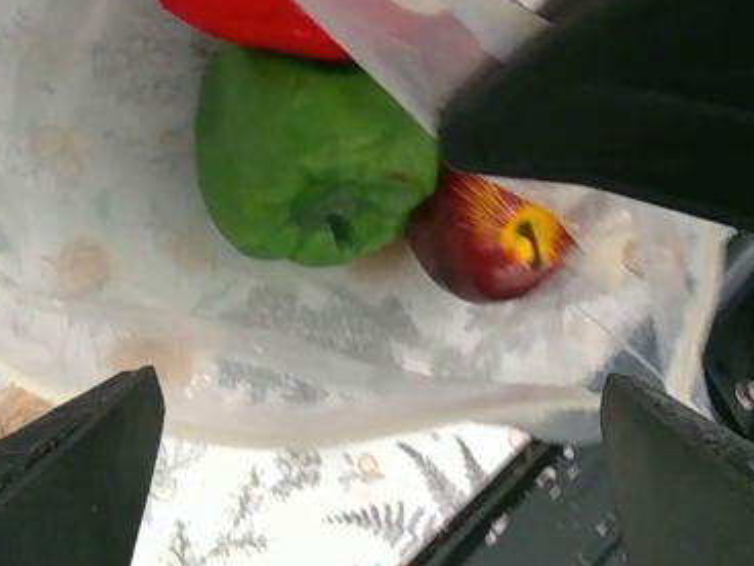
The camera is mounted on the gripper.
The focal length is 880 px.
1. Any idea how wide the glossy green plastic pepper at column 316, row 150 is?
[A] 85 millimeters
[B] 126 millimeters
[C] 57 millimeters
A
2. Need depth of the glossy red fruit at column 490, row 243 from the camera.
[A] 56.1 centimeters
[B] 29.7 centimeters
B
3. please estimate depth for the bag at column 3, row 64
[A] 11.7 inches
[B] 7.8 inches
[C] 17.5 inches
A
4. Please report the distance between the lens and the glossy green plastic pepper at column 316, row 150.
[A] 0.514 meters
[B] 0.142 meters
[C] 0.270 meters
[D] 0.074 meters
C
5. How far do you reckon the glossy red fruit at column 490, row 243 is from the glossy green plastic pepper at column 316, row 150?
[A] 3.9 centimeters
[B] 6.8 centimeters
B
